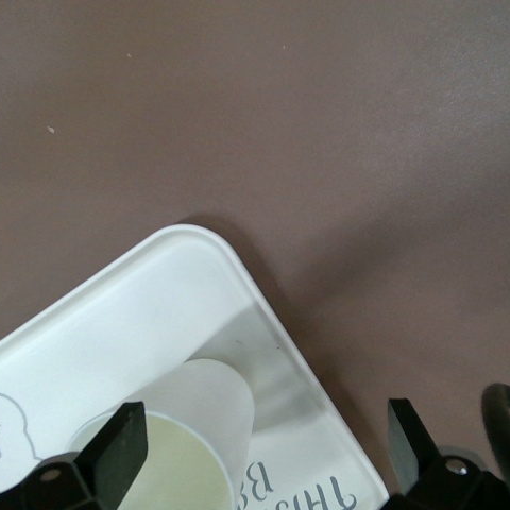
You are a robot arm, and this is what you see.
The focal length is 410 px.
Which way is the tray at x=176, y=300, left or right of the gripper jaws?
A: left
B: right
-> A
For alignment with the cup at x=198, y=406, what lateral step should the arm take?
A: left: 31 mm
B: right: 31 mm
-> A
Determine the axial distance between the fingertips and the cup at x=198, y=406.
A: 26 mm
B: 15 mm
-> B
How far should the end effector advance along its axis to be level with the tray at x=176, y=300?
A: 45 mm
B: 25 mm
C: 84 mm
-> C
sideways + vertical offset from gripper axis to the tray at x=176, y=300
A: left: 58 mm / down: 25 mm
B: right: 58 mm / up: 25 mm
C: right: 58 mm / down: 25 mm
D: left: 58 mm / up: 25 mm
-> D
